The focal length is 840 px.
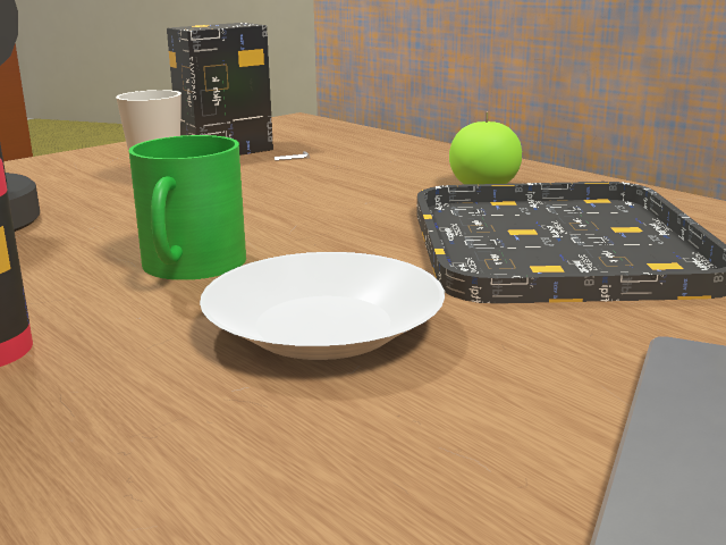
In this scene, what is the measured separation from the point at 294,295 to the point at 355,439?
0.183 meters

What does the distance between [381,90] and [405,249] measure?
1.832ft

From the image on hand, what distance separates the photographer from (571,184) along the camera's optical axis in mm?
803

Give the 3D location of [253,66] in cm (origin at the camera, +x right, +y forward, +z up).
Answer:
(-13.1, 99.8, 24.5)

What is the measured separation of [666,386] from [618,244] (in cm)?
25.6

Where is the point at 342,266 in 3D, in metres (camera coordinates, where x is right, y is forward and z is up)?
(-0.015, 0.607, 0.004)

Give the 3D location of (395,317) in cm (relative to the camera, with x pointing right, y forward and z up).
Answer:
(2.1, 55.2, -2.9)

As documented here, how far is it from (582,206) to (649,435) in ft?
1.361

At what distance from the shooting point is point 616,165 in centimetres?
93.7

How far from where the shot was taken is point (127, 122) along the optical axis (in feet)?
2.815

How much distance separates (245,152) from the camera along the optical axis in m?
1.026

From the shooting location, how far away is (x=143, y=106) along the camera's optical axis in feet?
2.771

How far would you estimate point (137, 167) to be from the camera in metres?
0.616

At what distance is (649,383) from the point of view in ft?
1.487

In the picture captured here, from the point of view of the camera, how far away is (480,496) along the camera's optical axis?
1.249 ft

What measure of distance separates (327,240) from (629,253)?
0.801ft

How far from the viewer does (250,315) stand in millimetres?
556
